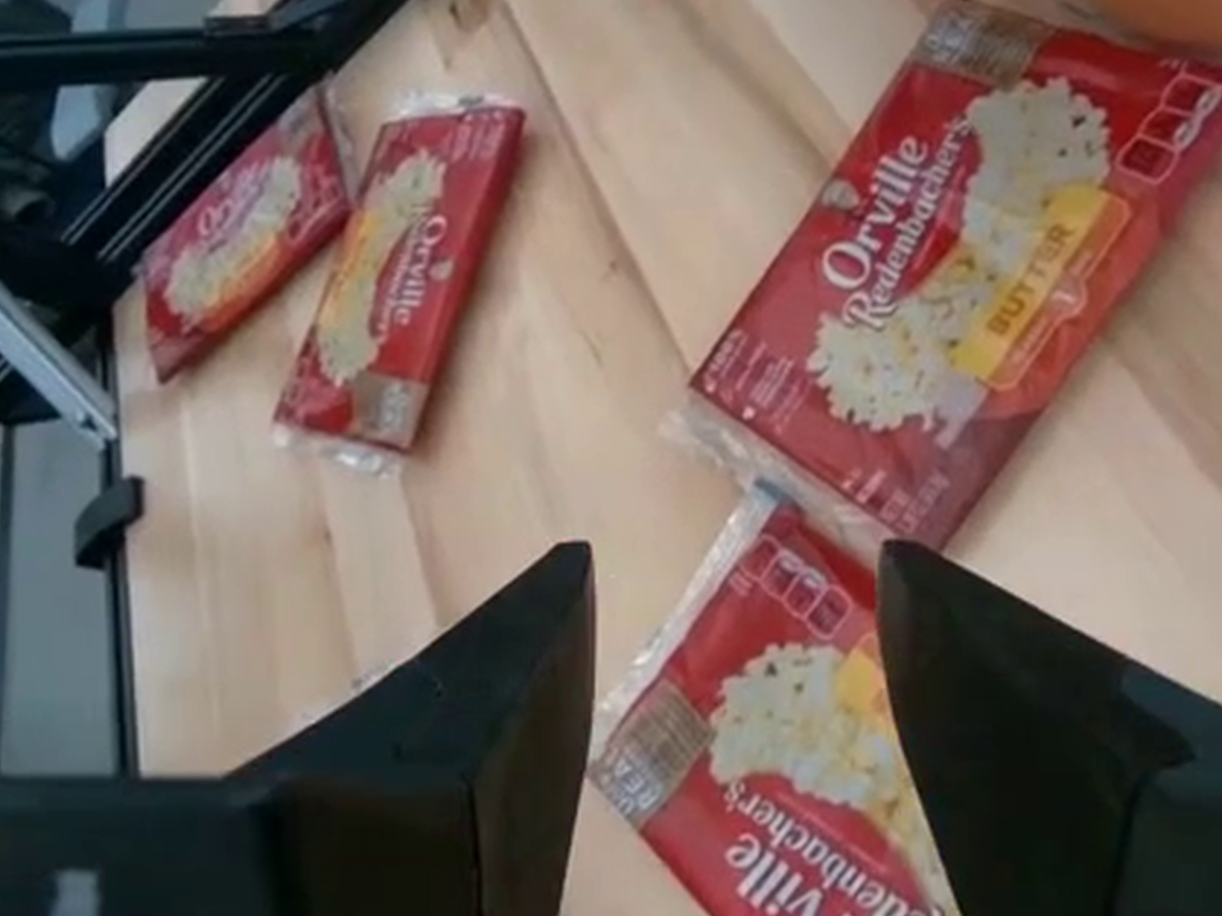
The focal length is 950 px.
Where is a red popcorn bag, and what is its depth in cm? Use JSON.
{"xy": [1036, 144], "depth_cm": 27.4}
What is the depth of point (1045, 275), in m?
0.263
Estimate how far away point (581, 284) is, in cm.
38.0
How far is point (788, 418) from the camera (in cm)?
29.6
